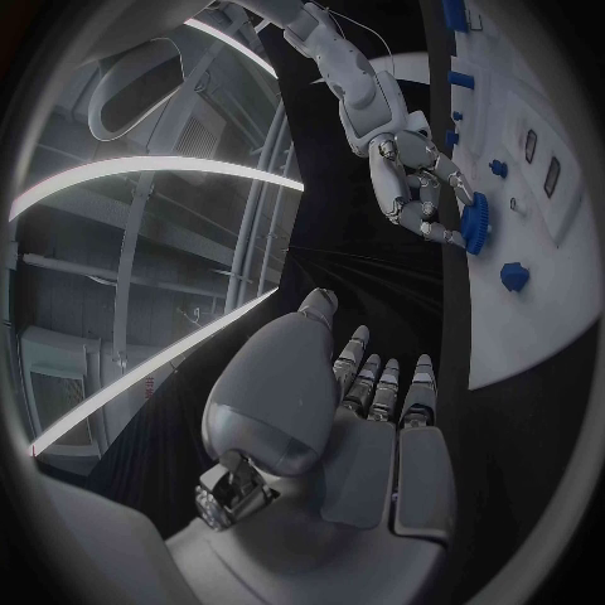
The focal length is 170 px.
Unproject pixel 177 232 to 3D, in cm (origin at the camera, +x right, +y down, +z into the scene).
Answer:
(-160.2, -70.5, 173.5)

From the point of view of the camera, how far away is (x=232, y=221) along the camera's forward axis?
2318mm

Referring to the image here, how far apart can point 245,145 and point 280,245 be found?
152.8 cm

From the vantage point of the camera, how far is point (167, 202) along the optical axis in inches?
61.87

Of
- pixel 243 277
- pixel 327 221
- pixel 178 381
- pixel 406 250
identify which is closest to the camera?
pixel 178 381

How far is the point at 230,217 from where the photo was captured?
2.28m

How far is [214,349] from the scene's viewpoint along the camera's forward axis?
105.2 centimetres

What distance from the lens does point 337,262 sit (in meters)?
1.30

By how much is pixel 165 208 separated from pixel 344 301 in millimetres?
2216

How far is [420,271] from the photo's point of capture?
1028 mm

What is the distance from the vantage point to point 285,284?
147.3cm

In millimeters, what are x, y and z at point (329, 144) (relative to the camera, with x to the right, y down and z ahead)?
(209, -1086, 1226)

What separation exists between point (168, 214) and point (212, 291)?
3.420 feet

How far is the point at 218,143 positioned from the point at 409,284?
277.5 centimetres

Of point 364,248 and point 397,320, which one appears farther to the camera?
point 364,248

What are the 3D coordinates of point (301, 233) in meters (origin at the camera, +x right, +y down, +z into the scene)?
(-0.031, -0.527, 1.585)

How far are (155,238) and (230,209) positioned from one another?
1100mm

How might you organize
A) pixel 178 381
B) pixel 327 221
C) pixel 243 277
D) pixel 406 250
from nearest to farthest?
pixel 178 381
pixel 406 250
pixel 327 221
pixel 243 277

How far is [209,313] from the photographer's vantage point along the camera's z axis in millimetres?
2260

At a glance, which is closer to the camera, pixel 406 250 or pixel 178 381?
pixel 178 381

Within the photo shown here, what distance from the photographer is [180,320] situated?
204.1cm

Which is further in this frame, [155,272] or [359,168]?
[155,272]

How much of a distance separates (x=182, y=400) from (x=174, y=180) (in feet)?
6.95
